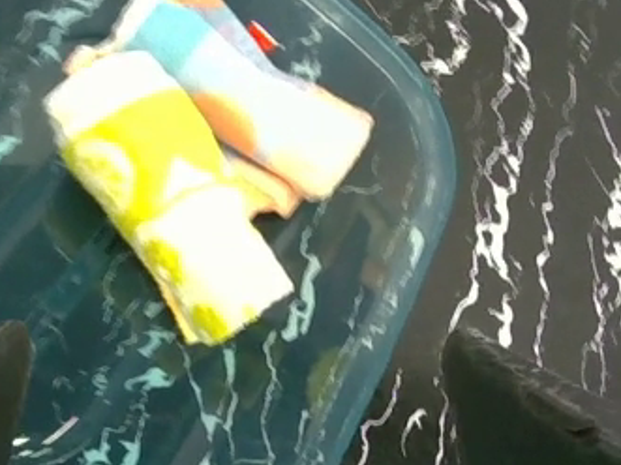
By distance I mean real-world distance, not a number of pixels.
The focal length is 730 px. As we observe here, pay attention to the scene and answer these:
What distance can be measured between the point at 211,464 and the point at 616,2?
0.50 m

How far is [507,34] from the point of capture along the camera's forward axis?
0.55 m

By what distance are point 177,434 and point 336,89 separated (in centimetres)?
23.2

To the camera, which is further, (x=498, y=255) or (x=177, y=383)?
(x=498, y=255)

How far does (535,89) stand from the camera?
53.8cm

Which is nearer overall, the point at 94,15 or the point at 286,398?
the point at 286,398

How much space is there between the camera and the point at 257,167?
377mm

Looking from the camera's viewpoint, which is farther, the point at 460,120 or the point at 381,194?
the point at 460,120

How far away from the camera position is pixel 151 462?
0.33 m

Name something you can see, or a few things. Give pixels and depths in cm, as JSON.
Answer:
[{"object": "yellow-cream towel", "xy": [167, 203], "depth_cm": 30.9}, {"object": "orange-blue towel", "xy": [252, 98], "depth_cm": 35.0}]

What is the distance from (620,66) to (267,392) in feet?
1.31

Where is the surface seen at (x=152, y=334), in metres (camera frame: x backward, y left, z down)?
(-0.350, 0.077, 0.050)

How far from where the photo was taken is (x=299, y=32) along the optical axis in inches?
18.08

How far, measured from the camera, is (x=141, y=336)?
1.141 feet

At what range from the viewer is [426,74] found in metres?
0.50

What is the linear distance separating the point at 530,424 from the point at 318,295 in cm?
29.1

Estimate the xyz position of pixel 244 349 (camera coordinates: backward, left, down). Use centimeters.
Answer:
(-36.9, 3.4, 6.0)

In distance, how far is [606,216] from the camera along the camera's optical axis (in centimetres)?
52.0
